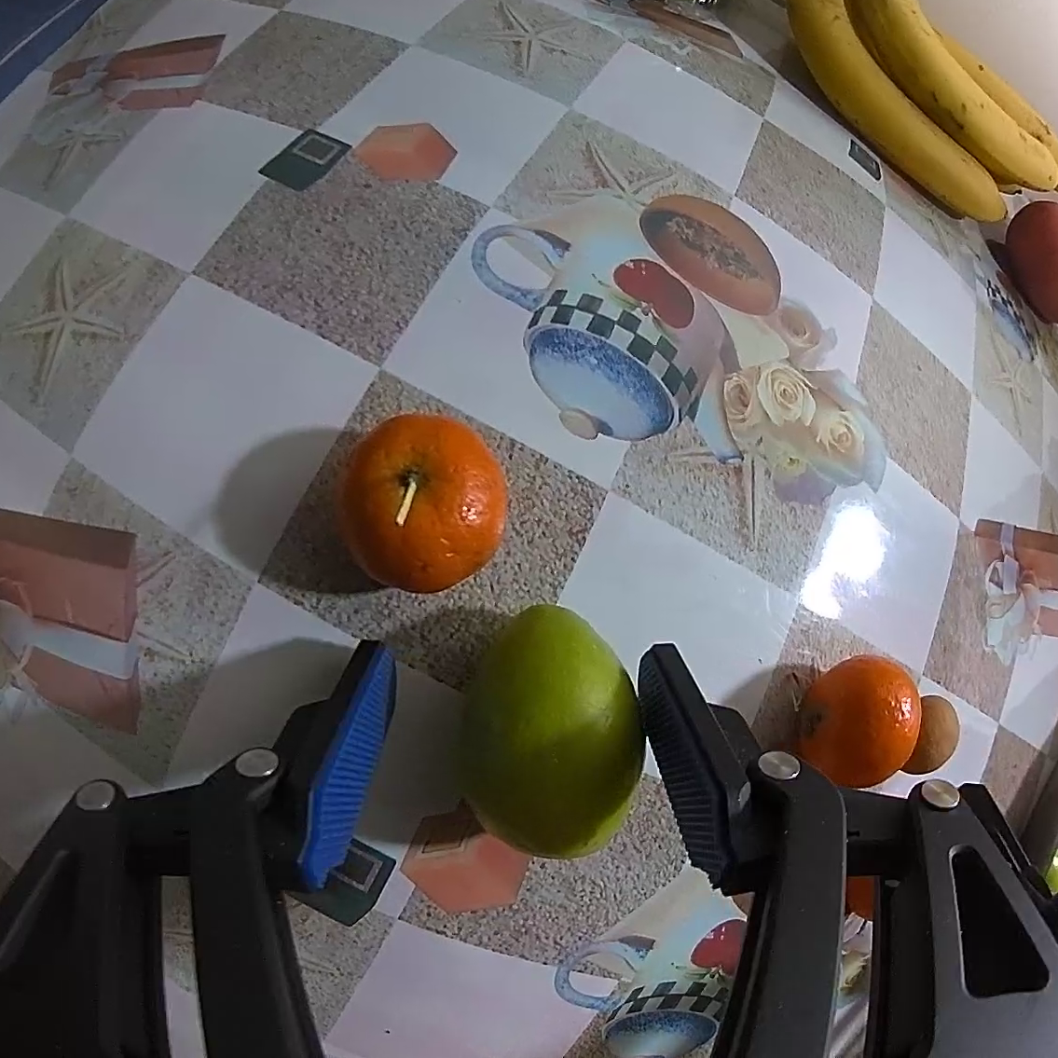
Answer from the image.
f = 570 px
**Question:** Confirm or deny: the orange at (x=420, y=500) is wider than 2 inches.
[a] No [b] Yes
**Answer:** a

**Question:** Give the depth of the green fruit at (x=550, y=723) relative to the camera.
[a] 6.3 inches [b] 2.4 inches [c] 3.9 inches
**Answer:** c

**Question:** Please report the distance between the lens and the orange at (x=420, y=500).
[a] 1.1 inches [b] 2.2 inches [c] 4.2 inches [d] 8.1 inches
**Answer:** c

